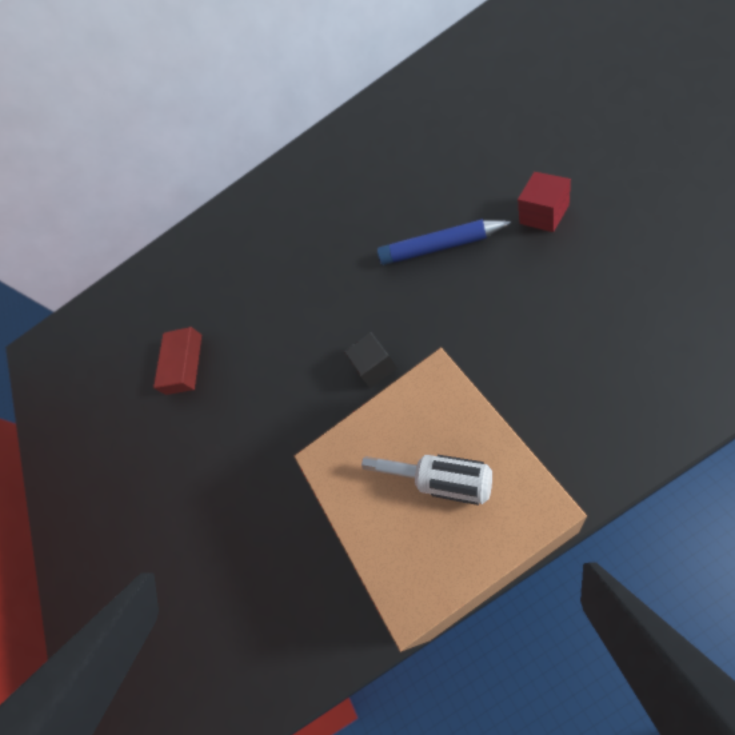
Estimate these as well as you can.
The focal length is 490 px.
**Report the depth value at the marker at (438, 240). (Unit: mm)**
457 mm.

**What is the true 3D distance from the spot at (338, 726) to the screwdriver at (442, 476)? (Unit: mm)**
1030 mm.

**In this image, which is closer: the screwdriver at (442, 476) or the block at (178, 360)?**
The screwdriver.

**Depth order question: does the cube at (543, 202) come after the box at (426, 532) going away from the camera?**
Yes.

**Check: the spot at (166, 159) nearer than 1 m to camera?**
Yes.

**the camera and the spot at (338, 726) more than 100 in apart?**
No.

